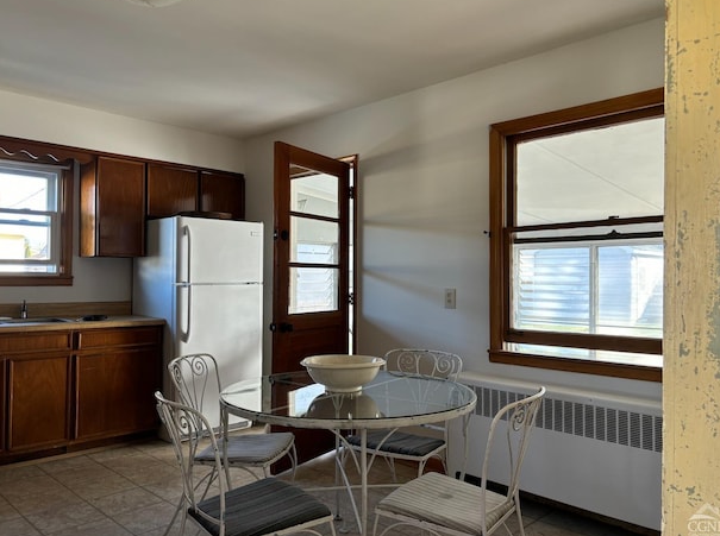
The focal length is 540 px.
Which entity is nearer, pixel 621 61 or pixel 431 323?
pixel 621 61

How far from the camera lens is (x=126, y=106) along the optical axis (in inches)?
158

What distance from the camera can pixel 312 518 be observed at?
177 centimetres

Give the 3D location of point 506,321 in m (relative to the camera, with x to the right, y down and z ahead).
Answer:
(0.86, 0.31, 3.21)

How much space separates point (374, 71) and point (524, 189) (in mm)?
1160

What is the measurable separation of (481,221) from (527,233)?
0.28 meters

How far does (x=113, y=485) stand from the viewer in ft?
10.3

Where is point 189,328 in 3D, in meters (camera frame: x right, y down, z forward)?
(-1.24, 0.44, 3.94)

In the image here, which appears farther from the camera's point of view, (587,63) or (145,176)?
(145,176)

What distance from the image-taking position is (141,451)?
12.4 ft

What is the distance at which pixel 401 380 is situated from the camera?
2.61 metres

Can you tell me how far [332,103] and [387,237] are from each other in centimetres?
106

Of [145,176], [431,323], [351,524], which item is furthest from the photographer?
[145,176]

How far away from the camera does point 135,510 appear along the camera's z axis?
278 cm

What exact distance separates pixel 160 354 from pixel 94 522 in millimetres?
1586

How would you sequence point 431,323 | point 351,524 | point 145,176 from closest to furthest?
point 351,524 < point 431,323 < point 145,176

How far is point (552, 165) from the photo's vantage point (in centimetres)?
312

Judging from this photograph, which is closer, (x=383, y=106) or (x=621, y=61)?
(x=621, y=61)

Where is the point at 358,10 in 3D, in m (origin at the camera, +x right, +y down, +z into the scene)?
(-0.01, -1.22, 2.57)

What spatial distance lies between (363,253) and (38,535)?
2.49 metres

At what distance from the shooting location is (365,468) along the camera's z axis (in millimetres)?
2012

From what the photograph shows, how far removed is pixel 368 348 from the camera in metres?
3.92

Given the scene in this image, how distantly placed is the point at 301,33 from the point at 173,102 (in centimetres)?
154
